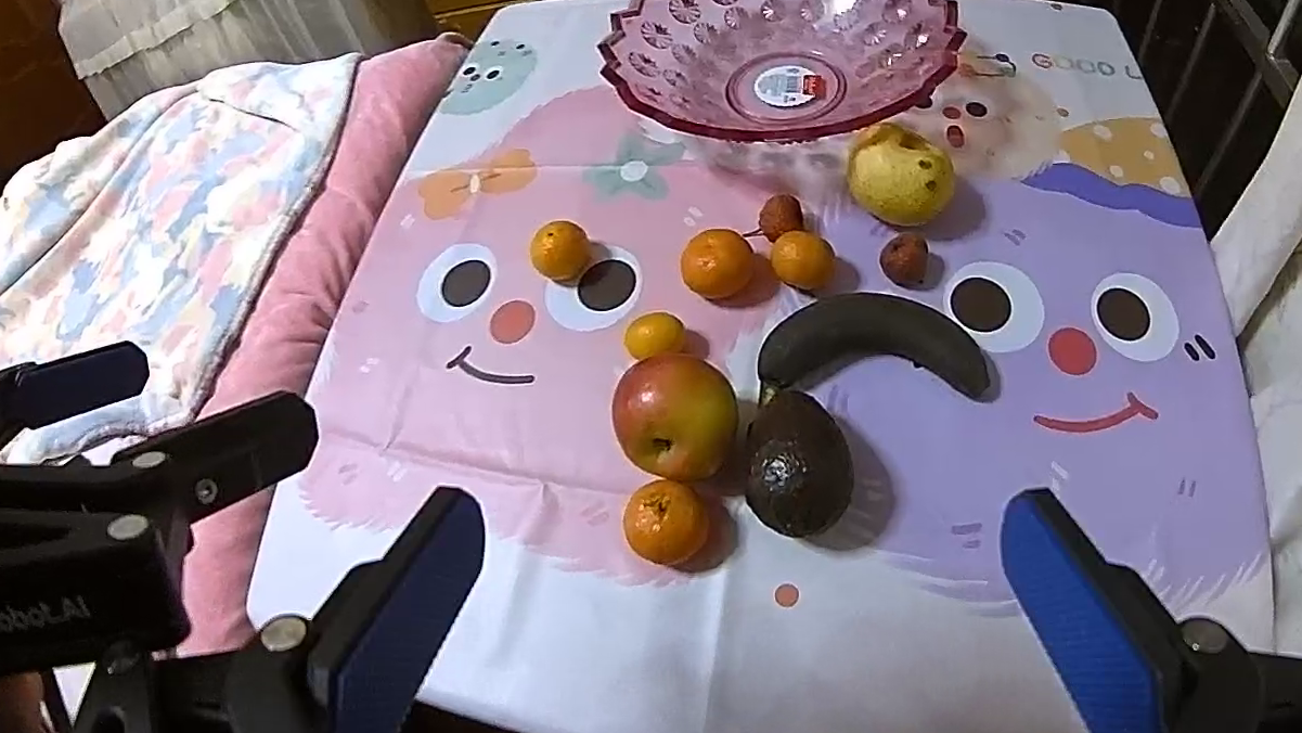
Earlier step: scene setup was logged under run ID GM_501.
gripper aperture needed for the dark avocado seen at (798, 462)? about 5.2 cm
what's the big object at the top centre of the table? It's a pink see-through bowl with a scalloped rim.
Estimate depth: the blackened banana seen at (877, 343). about 37.9 cm
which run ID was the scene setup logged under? GM_501
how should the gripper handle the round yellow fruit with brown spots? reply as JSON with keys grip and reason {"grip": "gentle, around the sides", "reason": "fruit that already has blemishes bruises easily"}
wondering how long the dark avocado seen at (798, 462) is about 7.5 cm
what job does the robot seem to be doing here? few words Probably putting fruit in a bowl
